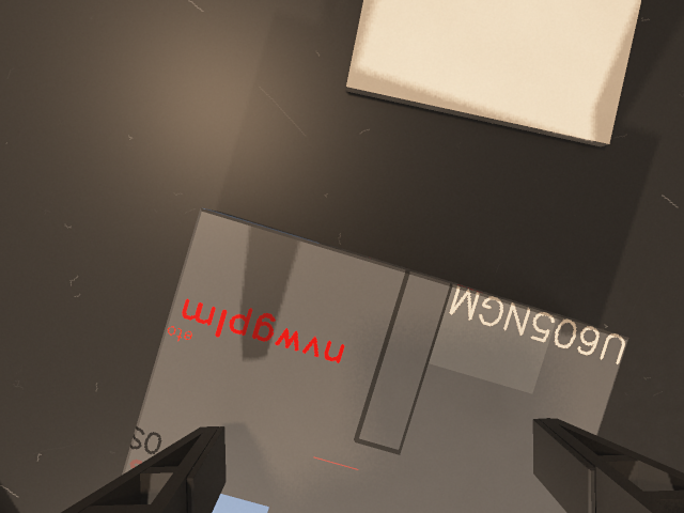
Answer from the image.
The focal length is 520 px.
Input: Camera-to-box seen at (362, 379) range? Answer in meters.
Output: About 0.144 m.
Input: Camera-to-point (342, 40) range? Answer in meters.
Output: About 0.172 m.
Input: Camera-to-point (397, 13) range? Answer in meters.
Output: About 0.167 m.
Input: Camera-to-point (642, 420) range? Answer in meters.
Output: About 0.182 m.
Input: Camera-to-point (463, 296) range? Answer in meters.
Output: About 0.144 m.
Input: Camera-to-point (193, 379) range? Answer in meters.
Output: About 0.142 m.
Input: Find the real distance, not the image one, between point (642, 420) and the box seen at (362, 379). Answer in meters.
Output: roughly 0.109 m
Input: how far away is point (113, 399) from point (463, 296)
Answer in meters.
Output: That's roughly 0.120 m.
